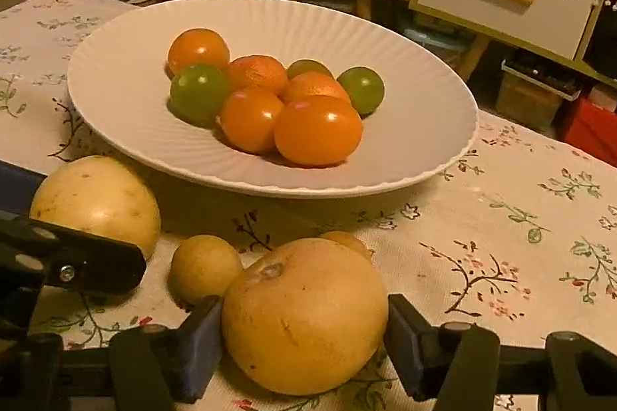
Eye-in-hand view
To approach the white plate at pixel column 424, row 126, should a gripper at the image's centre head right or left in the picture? right
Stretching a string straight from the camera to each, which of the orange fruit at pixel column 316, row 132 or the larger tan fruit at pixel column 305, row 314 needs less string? the larger tan fruit
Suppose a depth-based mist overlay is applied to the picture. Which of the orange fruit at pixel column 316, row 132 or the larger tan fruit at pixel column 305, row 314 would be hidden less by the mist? the larger tan fruit
